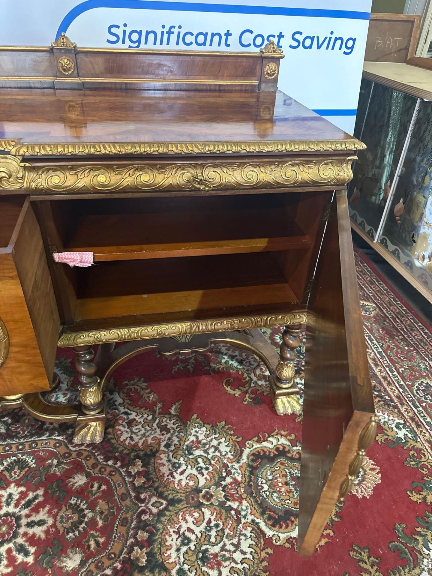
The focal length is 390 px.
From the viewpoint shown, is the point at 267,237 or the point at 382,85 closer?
the point at 267,237

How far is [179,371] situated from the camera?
1.39m

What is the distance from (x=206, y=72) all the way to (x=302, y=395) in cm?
106

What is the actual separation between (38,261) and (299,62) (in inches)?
56.7

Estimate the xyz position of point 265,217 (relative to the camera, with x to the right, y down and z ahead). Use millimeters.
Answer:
(136, -193, 1060)

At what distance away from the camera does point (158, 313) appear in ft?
3.30

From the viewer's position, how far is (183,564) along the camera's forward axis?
89cm

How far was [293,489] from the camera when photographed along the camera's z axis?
1.05m

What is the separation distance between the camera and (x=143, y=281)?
1101mm

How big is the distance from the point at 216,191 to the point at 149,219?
0.96 feet

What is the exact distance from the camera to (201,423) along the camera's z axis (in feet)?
3.95

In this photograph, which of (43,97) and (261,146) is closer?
(261,146)

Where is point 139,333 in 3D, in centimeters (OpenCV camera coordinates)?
(-19, 11, 97)

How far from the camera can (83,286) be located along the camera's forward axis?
3.46 feet

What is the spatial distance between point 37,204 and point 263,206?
2.01 feet

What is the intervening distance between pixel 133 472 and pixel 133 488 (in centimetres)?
5

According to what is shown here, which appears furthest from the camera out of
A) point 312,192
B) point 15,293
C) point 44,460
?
point 44,460

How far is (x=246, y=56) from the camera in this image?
1135mm

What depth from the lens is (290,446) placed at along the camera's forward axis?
1.15m

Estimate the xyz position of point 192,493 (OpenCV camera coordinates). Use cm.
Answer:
(-6, 54, 102)

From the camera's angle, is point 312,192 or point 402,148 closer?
point 312,192

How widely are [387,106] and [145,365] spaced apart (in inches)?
64.6

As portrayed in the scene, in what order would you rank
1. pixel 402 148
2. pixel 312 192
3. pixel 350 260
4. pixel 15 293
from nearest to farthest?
pixel 15 293, pixel 350 260, pixel 312 192, pixel 402 148
